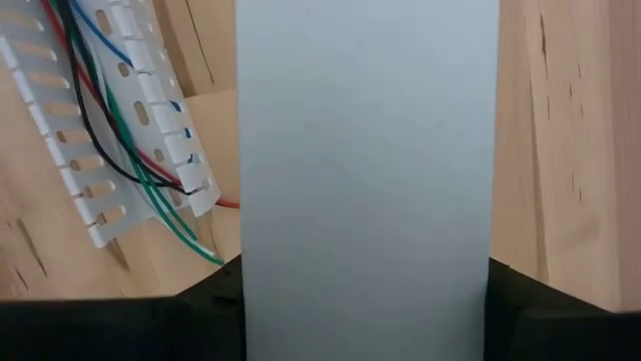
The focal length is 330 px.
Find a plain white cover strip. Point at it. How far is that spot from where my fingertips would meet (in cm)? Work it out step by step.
Where the fingertips would meet: pixel (352, 237), depth ≈ 10.9 cm
Plain white cover strip: pixel (368, 71), depth ≈ 5.8 cm
Ahead = object depth − fingertip depth = 5.8 − 10.9 = -5.1 cm
Right of the fingertips ≈ -0.2 cm
Down from the fingertips ≈ -3.8 cm
Distance = √(ahead² + right² + down²) = √((-5.1)² + (-0.2)² + (-3.8)²) = 6.4 cm
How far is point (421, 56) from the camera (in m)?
0.058
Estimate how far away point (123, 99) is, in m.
0.180
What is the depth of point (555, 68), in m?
0.211
